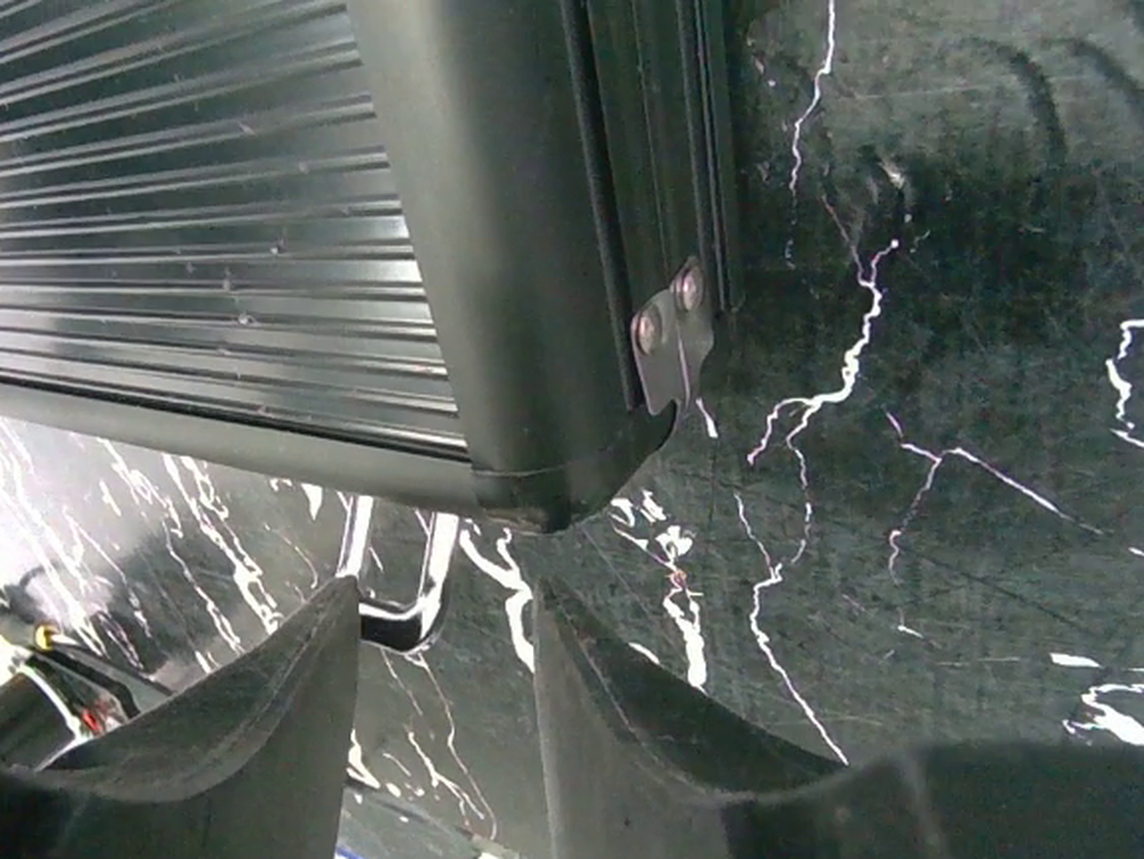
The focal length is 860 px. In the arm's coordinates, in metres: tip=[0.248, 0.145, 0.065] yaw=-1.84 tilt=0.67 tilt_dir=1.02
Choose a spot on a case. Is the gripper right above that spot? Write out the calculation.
Case: pixel (110, 219)
Spot straight below the gripper: (573, 434)
Gap right in the image ~ -0.046 m
Gap up in the image ~ 0.058 m
Image right, in the arm's axes = (cos(yaw), sin(yaw)) = (cos(-1.84), sin(-1.84)) = (-0.266, -0.964)
Image up, in the arm's axes = (-sin(yaw), cos(yaw)) = (0.964, -0.266)
Move = gap right * image right + gap up * image up = -0.046 * (-0.266, -0.964) + 0.058 * (0.964, -0.266) = (0.068, 0.029) m
New position = tip + move = (0.248, 0.145) + (0.068, 0.029) = (0.316, 0.174) m
Length of the move = sqrt(0.068**2 + 0.029**2) = 0.074 m
Lined up (within 0.02 m)? 0.074 >= 0.02, so no
